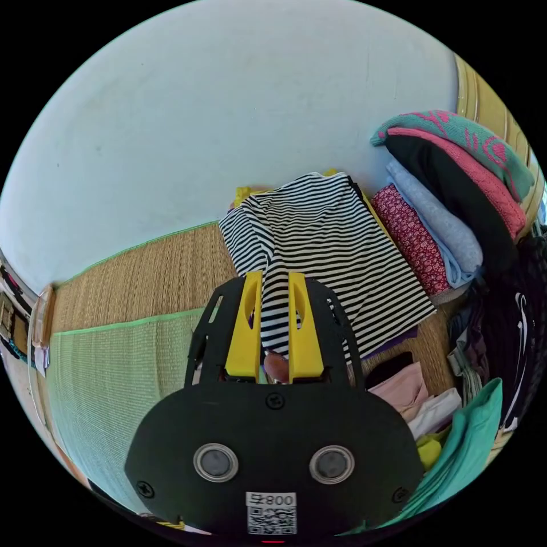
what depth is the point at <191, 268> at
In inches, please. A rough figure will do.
About 16 in from the camera.
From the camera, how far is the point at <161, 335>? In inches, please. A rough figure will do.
12 in.
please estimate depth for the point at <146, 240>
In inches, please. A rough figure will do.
Approximately 17 in.
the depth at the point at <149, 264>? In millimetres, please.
The point at <149, 264> sits about 410 mm away.
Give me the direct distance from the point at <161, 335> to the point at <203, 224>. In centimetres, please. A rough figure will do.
Looks like 34 cm.
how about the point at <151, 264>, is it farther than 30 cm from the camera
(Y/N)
Y
